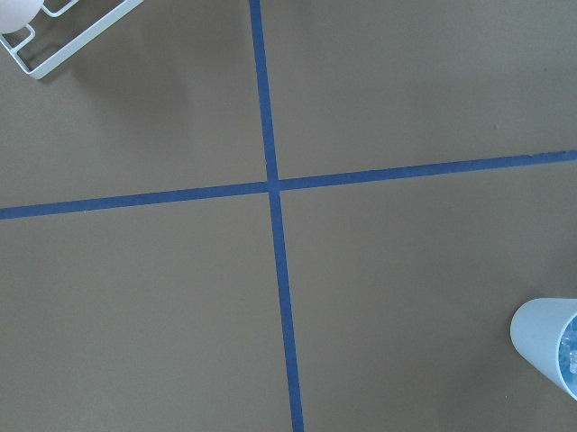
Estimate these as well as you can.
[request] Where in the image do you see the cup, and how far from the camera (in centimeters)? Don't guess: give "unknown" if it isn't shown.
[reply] [543, 347], 30.7 cm
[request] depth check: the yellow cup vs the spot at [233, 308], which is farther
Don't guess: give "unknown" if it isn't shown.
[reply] unknown
